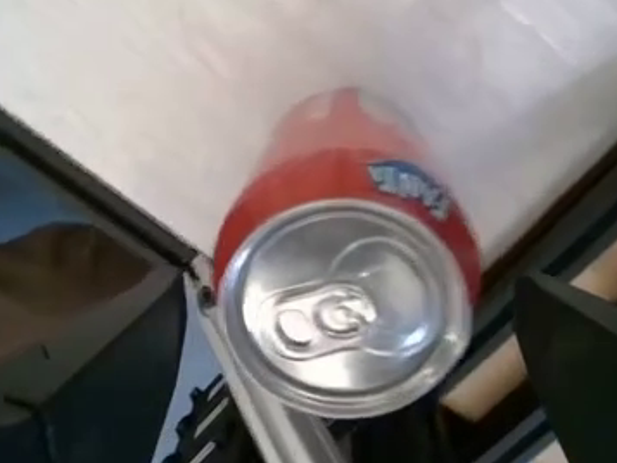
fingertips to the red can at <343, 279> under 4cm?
yes
